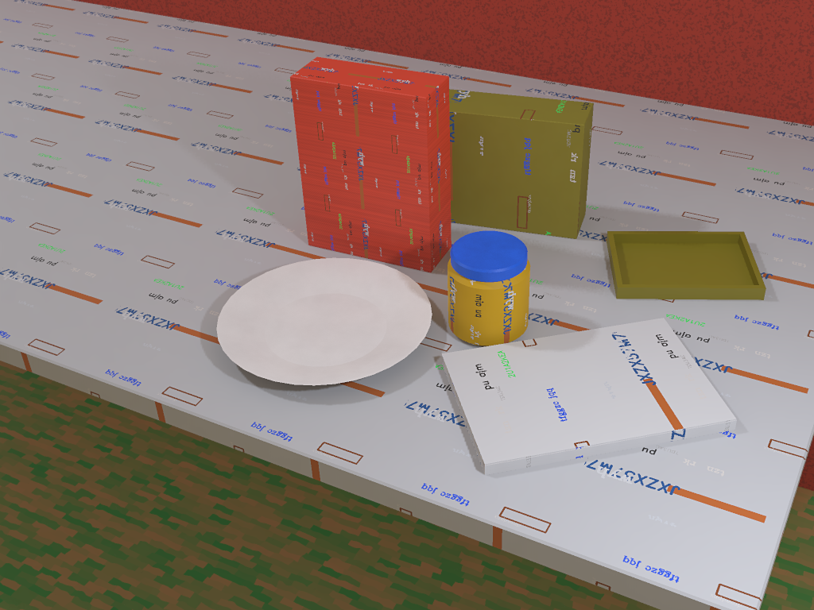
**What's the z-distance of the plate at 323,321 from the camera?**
around 109.7 cm

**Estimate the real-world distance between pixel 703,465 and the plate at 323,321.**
around 42.3 cm

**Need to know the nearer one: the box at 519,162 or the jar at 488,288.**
the jar

